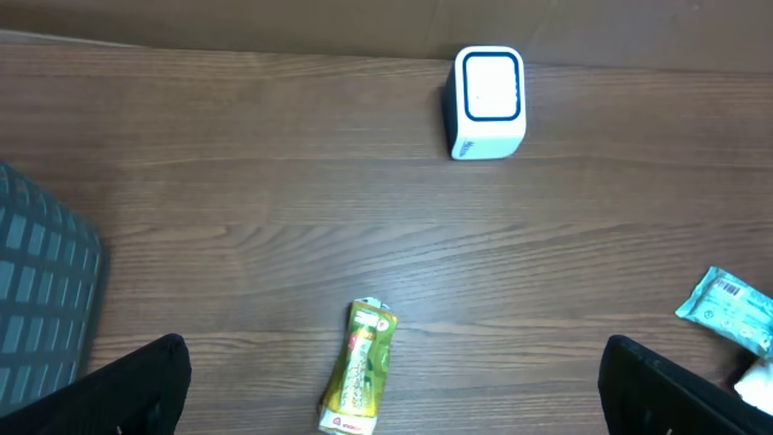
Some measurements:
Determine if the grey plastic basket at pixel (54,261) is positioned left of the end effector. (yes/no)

Yes.

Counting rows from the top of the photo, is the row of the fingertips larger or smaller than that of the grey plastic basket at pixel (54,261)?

Larger.

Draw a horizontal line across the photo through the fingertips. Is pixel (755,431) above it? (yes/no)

No.

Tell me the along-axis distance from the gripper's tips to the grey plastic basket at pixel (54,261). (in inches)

8.3in.

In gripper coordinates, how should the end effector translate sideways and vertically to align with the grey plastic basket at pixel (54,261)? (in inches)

11.2in to the left / 4.2in down.

